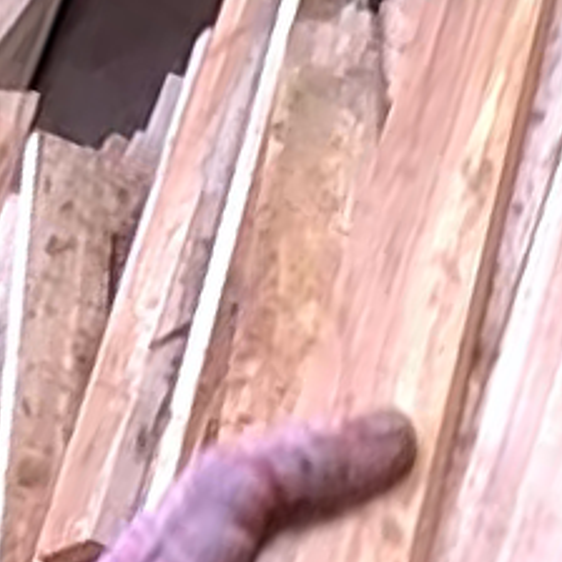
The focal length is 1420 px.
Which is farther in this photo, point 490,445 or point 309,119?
point 309,119

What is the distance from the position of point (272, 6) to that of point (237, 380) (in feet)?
1.00

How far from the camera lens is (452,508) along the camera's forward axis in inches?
18.07

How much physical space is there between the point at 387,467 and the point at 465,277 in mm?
89

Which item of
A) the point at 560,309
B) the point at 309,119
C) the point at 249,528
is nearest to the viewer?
the point at 249,528

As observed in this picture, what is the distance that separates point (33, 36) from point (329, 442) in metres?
1.74

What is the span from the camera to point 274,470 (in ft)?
1.45

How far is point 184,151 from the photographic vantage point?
86.9 cm

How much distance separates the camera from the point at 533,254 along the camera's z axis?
0.53 m

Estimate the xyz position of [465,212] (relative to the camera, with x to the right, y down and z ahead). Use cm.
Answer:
(6.8, -2.6, 52.5)

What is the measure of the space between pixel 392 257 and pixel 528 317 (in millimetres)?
54

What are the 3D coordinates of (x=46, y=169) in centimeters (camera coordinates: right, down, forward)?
(-14.0, -6.6, 87.4)

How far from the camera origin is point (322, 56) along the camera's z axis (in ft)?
2.78

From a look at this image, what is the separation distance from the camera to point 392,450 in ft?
1.46

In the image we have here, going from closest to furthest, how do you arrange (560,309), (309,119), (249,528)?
(249,528) < (560,309) < (309,119)

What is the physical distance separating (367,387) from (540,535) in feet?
0.26

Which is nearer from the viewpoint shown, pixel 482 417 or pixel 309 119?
pixel 482 417

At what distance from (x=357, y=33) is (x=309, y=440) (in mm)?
452

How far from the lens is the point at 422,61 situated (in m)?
0.59

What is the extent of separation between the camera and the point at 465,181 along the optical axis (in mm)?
535

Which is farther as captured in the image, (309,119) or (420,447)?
(309,119)

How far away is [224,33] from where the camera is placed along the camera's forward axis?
932 millimetres

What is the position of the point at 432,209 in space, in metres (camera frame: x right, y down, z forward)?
(0.056, -0.027, 0.529)
